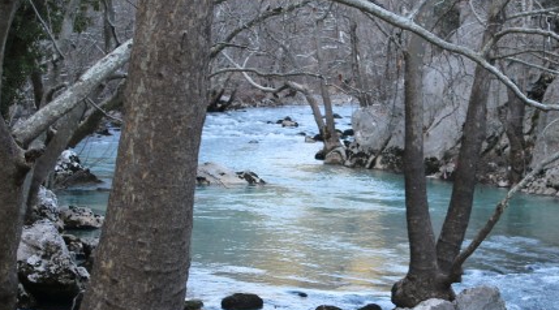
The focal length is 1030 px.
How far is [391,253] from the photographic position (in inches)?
731

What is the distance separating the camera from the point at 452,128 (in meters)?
31.1

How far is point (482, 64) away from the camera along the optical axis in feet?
21.3

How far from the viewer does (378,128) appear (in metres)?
32.7

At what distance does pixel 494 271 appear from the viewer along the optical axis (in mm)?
17163

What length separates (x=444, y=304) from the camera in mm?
11534

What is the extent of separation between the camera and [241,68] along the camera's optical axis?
12.0 meters

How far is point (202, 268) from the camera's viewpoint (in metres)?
16.9

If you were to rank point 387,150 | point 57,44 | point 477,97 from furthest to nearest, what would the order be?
1. point 387,150
2. point 477,97
3. point 57,44

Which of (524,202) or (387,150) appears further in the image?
(387,150)

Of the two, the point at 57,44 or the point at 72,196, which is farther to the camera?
the point at 72,196

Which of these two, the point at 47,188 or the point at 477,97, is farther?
the point at 47,188

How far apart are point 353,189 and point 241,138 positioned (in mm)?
12033

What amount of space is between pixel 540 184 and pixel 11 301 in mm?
23362

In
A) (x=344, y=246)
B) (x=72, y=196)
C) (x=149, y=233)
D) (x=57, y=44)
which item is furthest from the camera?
(x=72, y=196)

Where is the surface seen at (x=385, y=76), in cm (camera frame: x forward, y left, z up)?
(2990, -307, 230)

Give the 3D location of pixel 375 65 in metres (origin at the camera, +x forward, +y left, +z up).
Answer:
(31.17, -2.92, 2.71)

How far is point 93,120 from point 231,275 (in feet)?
16.1

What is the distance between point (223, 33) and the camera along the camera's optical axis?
18176mm

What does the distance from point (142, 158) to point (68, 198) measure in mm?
18743

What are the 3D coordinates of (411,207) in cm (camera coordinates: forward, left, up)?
(1409, -181, -73)

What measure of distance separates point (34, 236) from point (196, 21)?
31.7 feet

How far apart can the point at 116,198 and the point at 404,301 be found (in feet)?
30.9
